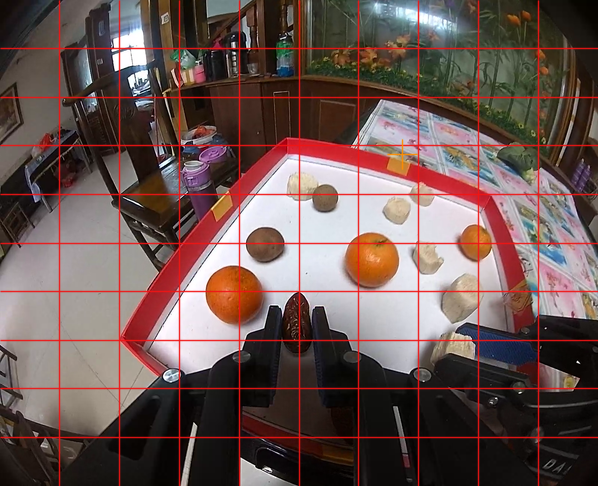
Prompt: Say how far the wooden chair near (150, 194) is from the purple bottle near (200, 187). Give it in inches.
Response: 17.4 in

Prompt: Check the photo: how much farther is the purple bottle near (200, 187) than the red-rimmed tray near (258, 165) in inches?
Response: 9.2 in

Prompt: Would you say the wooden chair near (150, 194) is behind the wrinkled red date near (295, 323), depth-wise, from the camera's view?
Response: yes

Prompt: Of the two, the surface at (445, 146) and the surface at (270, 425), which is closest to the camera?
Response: the surface at (270, 425)

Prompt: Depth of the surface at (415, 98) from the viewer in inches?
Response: 38.0 in

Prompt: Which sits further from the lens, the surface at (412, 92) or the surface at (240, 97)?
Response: the surface at (240, 97)

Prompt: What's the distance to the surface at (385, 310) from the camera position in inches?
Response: 5.5 in

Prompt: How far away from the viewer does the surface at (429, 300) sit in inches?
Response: 5.6 in

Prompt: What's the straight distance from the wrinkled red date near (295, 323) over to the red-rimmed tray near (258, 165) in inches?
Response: 6.3 in

